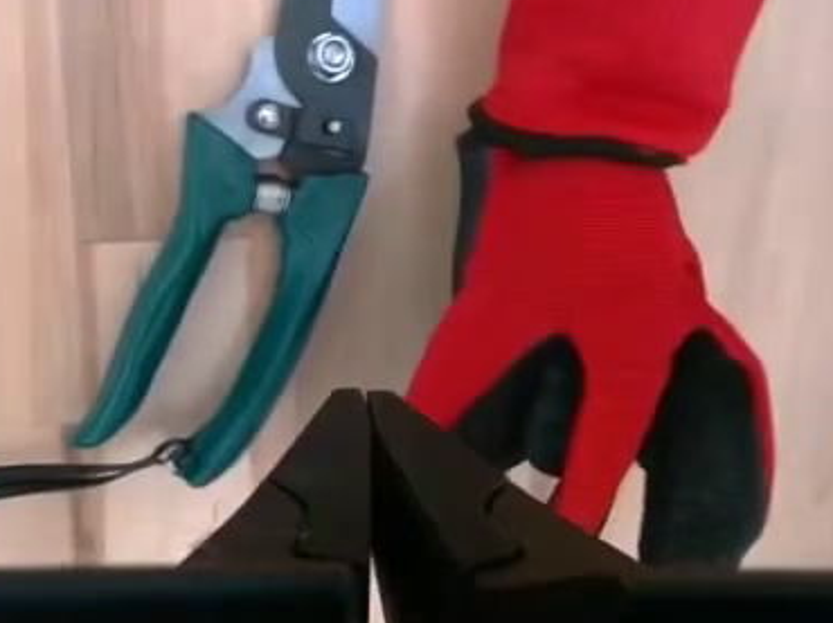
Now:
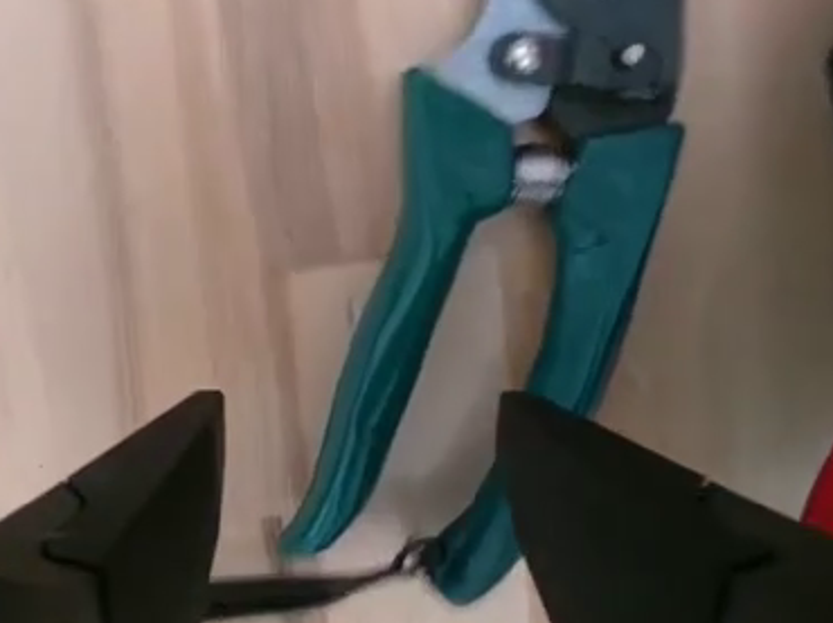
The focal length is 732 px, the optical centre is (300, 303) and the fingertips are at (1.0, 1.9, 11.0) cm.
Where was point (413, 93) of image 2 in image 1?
[192, 130]
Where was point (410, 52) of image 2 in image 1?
[194, 100]
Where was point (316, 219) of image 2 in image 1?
[119, 203]
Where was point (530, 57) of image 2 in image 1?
[273, 117]
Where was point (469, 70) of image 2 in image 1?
[231, 120]
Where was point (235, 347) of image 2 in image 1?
[50, 296]
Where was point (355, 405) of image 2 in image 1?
[133, 342]
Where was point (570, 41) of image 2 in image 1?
[298, 111]
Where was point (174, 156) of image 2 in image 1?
[16, 149]
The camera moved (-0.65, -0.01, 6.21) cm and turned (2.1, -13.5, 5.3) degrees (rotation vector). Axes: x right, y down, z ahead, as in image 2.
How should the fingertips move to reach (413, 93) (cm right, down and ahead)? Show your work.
Same point in image 1: (192, 130)
Lens distortion: small
Corrected for the turn = (192, 130) rotated by (-2.1, 13.5, -5.3) degrees = (351, 162)
Disparity in y = 162 − 93 = 69 px
Pixels from centre = 162 − 303 = -141 px
Depth = (focal length × move down − pixels from centre × move ahead) ÷ disparity = (732 × (-0.01) − (-141) × 6.21) ÷ 69 = (-7.32 − (-875.61)) ÷ 69 = 868.29 ÷ 69 = 12.6 cm
Right of the camera = (x − centre x) × depth ÷ focal length = (413 − 300) × 12.6 ÷ 732 = 1.9 cm
Down from the camera = (y − centre y) × depth ÷ focal length = (93 − 303) × 12.6 ÷ 732 = -3.6 cm
From the fingertips = (right, down, depth) − fingertips = (1.9, -3.6, 12.6) − (1.0, 1.9, 11.0) = (0.9, -5.5, 1.6) cm
If I closed now, would that point be between the fingertips? no
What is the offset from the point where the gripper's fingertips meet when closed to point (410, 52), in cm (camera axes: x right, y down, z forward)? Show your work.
Same point in image 1: (194, 100)
Lens distortion: small
Corrected for the turn = (194, 100) rotated by (-2.1, 13.5, -5.3) degrees = (351, 133)
Disparity in y = 133 − 52 = 81 px
Pixels from centre = 133 − 303 = -170 px
Depth = (focal length × move down − pixels from centre × move ahead) ÷ disparity = (732 × (-0.01) − (-170) × 6.21) ÷ 81 = (-7.32 − (-1055.7)) ÷ 81 = 1048.38 ÷ 81 = 12.9 cm
Right of the camera = (x − centre x) × depth ÷ focal length = (410 − 300) × 12.9 ÷ 732 = 1.9 cm
Down from the camera = (y − centre y) × depth ÷ focal length = (52 − 303) × 12.9 ÷ 732 = -4.4 cm
From the fingertips = (right, down, depth) − fingertips = (1.9, -4.4, 12.9) − (1.0, 1.9, 11.0) = (0.9, -6.3, 1.9) cm
If I closed now, would that point be between the fingertips? no
